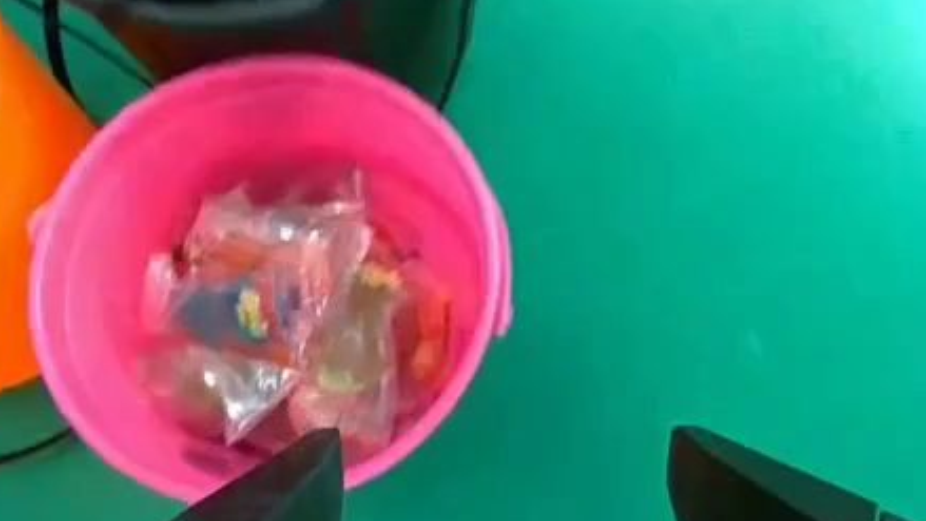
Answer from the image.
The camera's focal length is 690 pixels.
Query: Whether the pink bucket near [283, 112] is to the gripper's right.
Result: No
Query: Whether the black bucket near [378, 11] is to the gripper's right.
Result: No
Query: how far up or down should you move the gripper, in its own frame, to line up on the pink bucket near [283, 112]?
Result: Up 4.6cm
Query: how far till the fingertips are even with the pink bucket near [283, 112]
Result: 15.8cm
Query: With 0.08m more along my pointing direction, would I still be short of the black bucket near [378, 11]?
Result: Yes
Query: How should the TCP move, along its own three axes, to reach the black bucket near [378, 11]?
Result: Left 3.5cm; up 7.8cm; forward 14.8cm
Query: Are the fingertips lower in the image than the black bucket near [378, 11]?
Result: Yes
